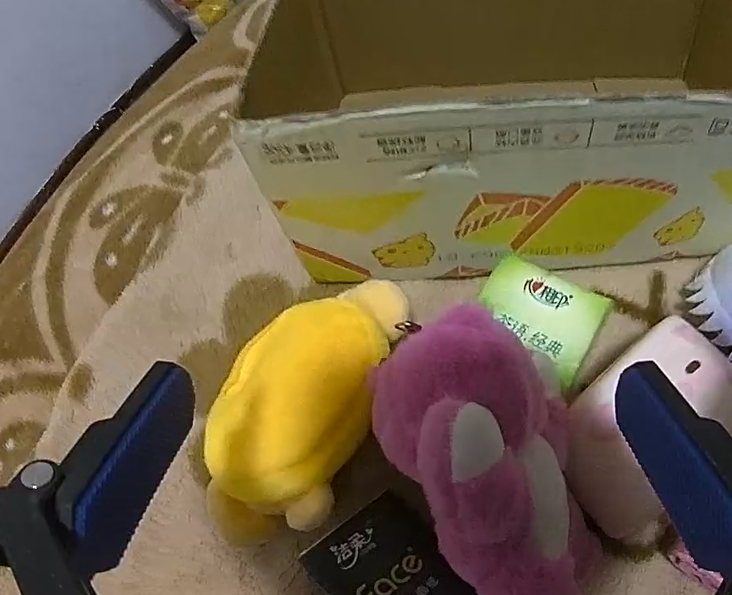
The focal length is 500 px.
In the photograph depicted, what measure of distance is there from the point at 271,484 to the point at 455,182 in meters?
0.123

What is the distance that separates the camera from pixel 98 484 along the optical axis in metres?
0.071

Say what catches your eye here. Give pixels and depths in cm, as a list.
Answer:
- pink bear [490,471]: 11.2 cm

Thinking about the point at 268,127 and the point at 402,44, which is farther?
the point at 402,44

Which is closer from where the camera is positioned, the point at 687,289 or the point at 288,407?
the point at 288,407

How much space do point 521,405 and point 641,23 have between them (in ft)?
0.825

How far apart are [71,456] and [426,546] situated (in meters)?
0.130

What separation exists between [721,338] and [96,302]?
1.138 feet

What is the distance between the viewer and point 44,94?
90.1 cm

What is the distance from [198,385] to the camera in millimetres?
237

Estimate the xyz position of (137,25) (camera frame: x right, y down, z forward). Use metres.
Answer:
(-0.601, -0.661, 1.037)

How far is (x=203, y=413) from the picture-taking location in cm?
22.8

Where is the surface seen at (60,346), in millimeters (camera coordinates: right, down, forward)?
(-200, 39, 283)

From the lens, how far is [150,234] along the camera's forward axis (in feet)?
1.024

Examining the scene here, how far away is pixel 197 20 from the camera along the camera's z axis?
1044mm

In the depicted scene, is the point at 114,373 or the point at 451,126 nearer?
the point at 451,126

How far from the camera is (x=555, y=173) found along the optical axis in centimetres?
16.5

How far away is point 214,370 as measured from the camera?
24.0cm
